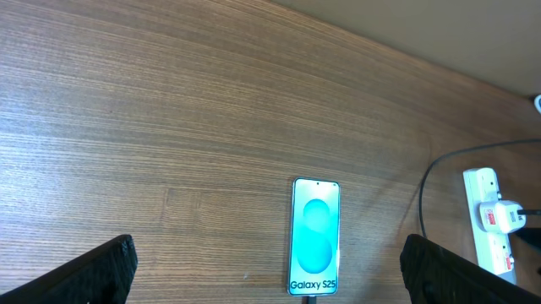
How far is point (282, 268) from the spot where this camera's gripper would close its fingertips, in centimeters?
27.3

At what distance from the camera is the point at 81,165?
286 millimetres

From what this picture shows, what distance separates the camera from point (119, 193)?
0.965ft

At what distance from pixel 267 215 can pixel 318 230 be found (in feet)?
0.23

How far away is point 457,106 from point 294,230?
414 millimetres

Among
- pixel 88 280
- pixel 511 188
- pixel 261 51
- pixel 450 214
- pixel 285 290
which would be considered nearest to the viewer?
pixel 88 280

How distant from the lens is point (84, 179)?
0.28 meters

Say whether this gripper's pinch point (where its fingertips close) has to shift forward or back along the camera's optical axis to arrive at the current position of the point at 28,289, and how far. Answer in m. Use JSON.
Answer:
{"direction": "back", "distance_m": 0.037}

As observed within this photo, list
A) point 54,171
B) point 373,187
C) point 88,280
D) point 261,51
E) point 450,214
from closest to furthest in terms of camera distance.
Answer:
point 88,280, point 54,171, point 261,51, point 373,187, point 450,214

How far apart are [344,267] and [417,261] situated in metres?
0.32

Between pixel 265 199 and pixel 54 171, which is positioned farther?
pixel 265 199

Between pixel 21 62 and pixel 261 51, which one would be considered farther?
pixel 261 51

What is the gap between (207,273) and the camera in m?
0.31

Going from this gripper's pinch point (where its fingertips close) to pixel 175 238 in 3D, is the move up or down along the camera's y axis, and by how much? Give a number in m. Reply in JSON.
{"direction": "down", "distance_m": 0.062}

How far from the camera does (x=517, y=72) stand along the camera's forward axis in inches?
20.97

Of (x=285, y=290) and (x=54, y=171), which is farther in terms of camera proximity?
(x=285, y=290)

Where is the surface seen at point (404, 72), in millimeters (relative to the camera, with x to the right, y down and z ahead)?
(236, -143, 483)

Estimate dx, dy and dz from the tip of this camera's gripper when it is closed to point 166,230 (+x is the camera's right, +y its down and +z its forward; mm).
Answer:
(-116, 53, 209)

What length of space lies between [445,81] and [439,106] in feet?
0.19

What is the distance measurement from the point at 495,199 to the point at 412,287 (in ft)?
1.70

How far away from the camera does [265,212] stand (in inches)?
13.72

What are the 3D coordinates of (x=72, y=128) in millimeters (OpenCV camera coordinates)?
(-212, -26, 288)

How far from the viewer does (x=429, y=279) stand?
80 millimetres

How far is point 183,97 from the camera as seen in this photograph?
33.6 cm

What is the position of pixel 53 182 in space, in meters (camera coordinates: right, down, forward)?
(-0.221, 0.030, 0.275)

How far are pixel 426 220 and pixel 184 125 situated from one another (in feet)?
1.31

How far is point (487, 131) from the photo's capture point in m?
0.54
